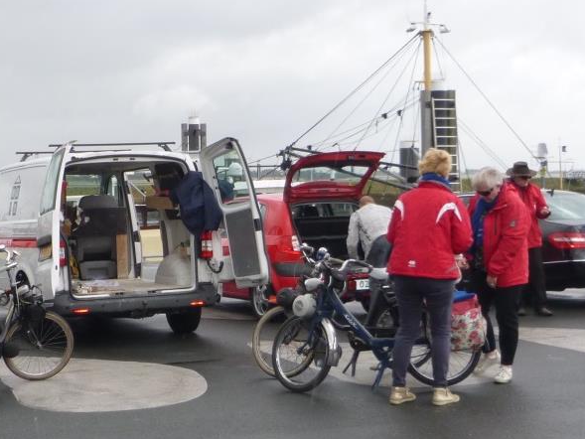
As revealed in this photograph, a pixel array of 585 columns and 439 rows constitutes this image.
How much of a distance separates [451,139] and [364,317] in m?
28.6

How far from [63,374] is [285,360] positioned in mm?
1995

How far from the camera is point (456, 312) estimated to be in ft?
26.1

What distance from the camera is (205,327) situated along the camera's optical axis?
12329 mm

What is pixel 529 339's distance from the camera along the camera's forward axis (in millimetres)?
10515

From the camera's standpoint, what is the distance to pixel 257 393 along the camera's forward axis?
8096 millimetres

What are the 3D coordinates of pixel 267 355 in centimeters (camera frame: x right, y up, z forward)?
(-19, -107, 896)

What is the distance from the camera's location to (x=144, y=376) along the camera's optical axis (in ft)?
29.2

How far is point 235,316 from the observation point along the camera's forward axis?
13.5m

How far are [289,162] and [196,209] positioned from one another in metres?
2.23

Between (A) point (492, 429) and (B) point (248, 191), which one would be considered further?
(B) point (248, 191)

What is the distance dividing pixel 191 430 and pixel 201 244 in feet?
13.9

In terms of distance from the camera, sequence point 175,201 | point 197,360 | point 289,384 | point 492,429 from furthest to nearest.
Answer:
point 175,201, point 197,360, point 289,384, point 492,429

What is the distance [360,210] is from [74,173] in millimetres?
2901

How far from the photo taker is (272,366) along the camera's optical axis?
8.45m

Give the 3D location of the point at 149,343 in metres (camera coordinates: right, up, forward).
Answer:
(-1.39, -1.20, 11.05)

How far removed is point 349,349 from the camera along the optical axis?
10400 millimetres

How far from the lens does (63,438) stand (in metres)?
6.75

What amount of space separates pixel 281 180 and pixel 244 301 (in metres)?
7.14

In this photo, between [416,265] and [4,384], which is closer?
[416,265]

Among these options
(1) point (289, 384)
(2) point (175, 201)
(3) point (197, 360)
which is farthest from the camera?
(2) point (175, 201)

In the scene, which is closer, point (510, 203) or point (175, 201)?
point (510, 203)

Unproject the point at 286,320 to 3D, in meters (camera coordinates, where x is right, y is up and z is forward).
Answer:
(-0.04, -0.73, 8.22)
